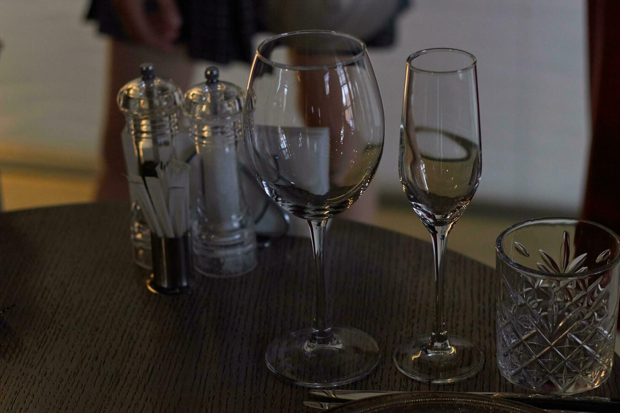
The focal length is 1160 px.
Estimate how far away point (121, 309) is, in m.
0.84
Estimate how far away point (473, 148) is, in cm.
71.4
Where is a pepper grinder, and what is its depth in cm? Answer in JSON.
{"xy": [220, 179], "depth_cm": 87.8}
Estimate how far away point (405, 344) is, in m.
0.79
